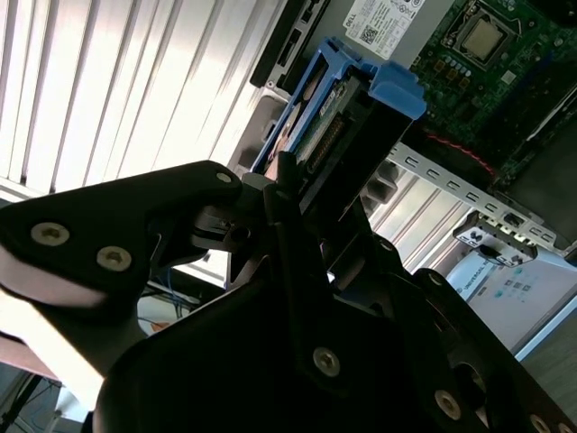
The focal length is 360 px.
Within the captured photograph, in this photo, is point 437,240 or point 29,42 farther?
point 437,240

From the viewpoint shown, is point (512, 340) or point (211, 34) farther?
point (512, 340)

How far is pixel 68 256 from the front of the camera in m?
0.066

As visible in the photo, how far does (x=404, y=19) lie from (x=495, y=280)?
437 mm

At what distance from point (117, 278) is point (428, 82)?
0.420 m

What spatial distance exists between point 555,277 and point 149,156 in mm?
621

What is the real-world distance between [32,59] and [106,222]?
46.6cm

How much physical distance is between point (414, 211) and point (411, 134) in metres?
0.236

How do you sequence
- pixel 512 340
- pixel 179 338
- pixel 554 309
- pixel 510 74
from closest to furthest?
pixel 179 338
pixel 510 74
pixel 554 309
pixel 512 340

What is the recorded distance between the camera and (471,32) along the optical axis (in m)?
0.372

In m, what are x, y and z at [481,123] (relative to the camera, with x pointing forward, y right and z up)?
(0.428, 0.235, 0.110)

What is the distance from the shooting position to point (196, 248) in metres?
0.107

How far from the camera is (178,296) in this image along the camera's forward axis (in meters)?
1.465

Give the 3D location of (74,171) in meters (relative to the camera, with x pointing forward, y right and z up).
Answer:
(0.491, -0.296, 0.059)

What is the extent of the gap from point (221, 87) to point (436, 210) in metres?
0.339

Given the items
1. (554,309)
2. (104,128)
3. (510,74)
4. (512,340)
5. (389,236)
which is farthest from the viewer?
(512,340)

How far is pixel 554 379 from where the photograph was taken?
205.7 cm

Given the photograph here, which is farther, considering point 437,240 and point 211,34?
point 437,240

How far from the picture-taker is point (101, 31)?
0.399 m

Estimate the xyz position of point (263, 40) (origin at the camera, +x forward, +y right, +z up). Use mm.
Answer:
(401, -27, 197)

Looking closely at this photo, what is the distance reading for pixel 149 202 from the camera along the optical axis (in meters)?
0.088

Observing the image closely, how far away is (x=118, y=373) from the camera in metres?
0.057

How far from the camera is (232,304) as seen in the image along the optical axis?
3.02 inches
